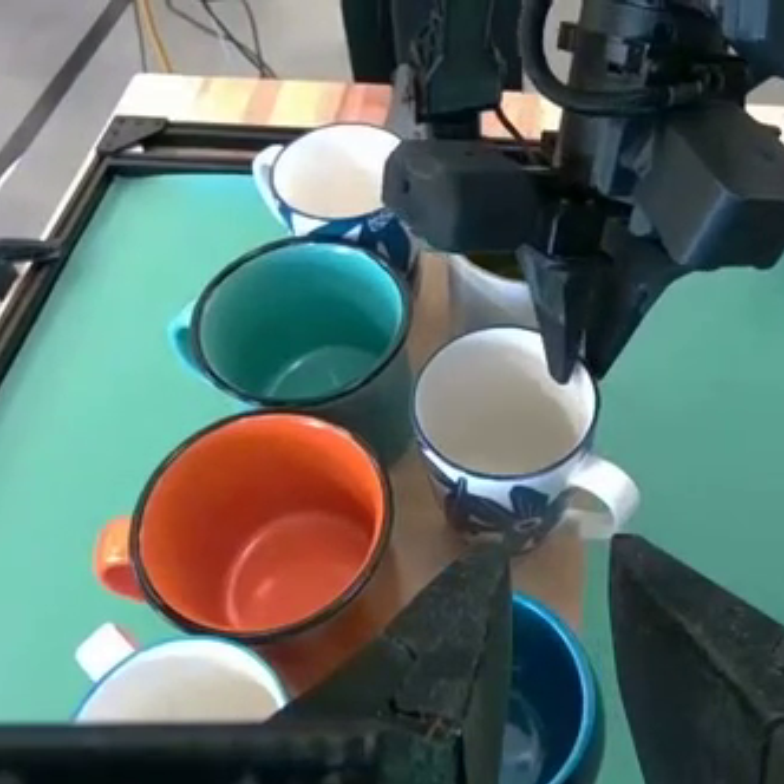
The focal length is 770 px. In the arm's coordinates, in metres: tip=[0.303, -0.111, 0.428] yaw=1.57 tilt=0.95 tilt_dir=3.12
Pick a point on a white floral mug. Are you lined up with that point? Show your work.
White floral mug: pixel (504, 426)
Spot straight below the gripper: below the image
Error right in the image ≈ 0.001 m
Error up in the image ≈ 0.156 m
Image right, in the arm's axes = (cos(yaw), sin(yaw)) = (cos(1.57), sin(1.57)) = (0.001, 1.000)
Image up, in the arm's axes = (-sin(yaw), cos(yaw)) = (-1.000, 0.001)
Move = error right × image right + error up × image up = 0.001 × (0.001, 1.000) + 0.156 × (-1.000, 0.001) = (-0.156, 0.001) m
New position = tip + move = (0.303, -0.111) + (-0.156, 0.001) = (0.147, -0.110) m
Length of the move = √((-0.156)² + 0.001²) = 0.156 m
Lined up (within 0.02 m)? 0.156 ≥ 0.02, so no
